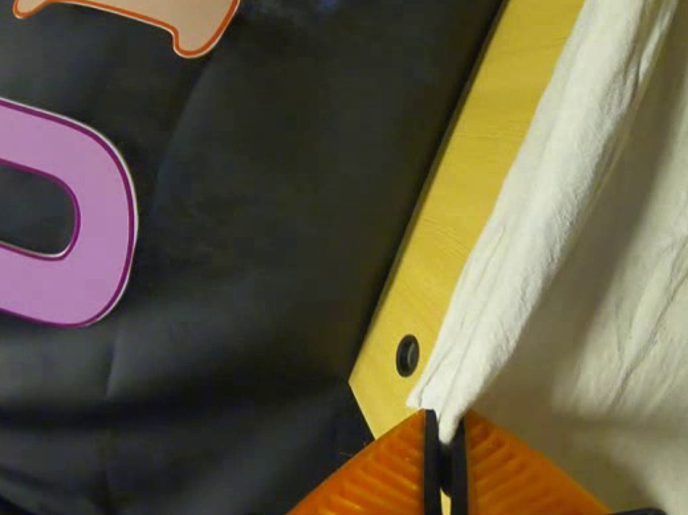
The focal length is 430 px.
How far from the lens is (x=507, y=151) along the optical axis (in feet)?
1.334

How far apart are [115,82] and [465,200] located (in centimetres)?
42.4

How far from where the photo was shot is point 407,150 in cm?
52.2

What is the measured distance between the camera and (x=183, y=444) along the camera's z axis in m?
0.523

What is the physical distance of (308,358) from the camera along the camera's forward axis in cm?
57.8

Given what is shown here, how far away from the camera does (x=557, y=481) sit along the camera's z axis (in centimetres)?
8.2

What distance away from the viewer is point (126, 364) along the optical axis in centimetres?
47.4

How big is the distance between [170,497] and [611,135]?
719mm

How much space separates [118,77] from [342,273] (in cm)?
38.9

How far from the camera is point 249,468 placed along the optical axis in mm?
567

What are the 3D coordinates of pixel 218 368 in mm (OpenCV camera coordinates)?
(-171, 164, 527)

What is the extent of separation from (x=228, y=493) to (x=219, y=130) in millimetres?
584

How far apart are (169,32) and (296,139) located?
0.211m

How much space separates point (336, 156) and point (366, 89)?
0.329ft

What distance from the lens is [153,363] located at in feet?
1.604

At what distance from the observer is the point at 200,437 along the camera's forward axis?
1.746 ft

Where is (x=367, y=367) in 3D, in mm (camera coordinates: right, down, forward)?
(29, 179, 592)

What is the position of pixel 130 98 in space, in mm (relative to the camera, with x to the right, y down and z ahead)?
(-241, -183, 388)

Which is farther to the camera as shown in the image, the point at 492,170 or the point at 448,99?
the point at 448,99

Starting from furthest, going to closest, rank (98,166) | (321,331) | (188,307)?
(321,331)
(188,307)
(98,166)

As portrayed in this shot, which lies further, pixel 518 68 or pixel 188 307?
pixel 188 307

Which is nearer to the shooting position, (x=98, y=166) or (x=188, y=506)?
(x=98, y=166)

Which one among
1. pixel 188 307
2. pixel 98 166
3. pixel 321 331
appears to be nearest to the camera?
pixel 98 166
